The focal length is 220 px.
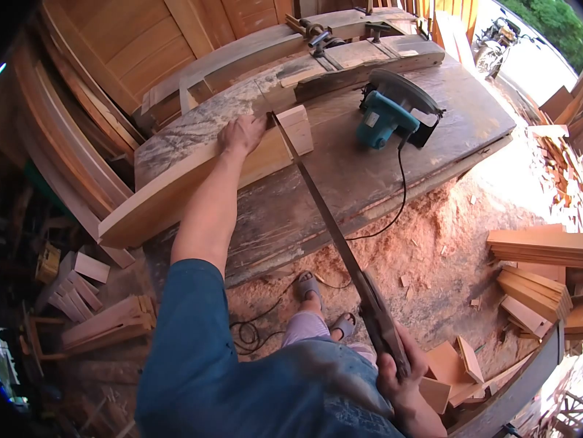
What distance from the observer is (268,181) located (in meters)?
0.63

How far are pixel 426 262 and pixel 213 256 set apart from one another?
4.466ft

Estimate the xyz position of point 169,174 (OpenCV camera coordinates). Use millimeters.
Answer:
(-300, -109, 484)

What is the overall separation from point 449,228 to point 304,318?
1.16 meters

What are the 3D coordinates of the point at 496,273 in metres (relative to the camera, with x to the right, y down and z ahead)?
(1.496, 0.396, 1.084)

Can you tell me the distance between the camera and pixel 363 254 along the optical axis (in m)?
1.26

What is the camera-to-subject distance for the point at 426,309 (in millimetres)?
1147

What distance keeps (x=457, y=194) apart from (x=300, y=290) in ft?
4.21

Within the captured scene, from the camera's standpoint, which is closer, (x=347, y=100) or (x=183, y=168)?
(x=183, y=168)

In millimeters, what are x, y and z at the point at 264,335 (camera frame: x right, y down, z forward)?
(-179, 747, 1297)

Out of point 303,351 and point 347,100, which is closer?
point 303,351

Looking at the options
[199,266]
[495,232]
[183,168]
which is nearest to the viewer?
[199,266]

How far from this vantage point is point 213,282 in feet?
0.78

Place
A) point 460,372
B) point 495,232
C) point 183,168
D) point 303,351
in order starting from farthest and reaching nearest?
1. point 495,232
2. point 460,372
3. point 183,168
4. point 303,351

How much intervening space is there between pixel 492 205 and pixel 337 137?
5.110 ft

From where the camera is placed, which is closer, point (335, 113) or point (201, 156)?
point (201, 156)

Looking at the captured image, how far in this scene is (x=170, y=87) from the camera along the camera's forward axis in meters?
1.12

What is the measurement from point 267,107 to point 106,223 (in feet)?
2.15

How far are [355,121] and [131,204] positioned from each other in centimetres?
69.5

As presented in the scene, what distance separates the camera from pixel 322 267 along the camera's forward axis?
1.32 m

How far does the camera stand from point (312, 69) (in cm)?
73.4

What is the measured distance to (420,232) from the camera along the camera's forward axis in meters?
1.23

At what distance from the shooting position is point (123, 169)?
4.674 feet
